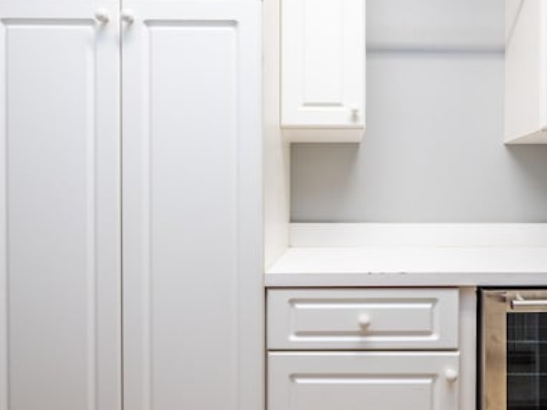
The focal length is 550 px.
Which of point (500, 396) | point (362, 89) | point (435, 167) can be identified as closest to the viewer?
point (500, 396)

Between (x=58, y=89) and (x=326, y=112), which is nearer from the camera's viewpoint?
(x=58, y=89)

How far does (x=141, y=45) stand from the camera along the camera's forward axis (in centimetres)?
149

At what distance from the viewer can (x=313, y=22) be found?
1.79 metres

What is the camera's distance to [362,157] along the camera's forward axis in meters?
2.14

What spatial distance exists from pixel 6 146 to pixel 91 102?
0.25m

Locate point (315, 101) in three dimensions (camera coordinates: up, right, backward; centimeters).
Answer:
(34, 14, -180)

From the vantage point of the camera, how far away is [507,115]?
205cm

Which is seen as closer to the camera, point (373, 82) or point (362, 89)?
point (362, 89)

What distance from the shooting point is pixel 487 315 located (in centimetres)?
139

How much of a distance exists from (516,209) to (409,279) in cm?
92

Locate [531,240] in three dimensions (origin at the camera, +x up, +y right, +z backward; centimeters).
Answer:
(-14, 103, -205)

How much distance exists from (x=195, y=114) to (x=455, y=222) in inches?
45.7

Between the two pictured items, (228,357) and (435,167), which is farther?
(435,167)

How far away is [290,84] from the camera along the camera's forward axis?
1.80 meters

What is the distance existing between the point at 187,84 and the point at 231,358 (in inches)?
28.9

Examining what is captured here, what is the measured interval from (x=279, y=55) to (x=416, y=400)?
3.74 ft

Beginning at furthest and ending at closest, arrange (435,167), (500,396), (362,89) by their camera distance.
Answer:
(435,167) → (362,89) → (500,396)

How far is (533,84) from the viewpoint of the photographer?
178 cm

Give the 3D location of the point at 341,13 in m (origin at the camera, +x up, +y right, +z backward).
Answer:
(0.63, 0.23, -1.78)

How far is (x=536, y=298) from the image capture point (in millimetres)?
1373

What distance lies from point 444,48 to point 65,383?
173 cm

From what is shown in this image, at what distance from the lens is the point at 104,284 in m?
1.51
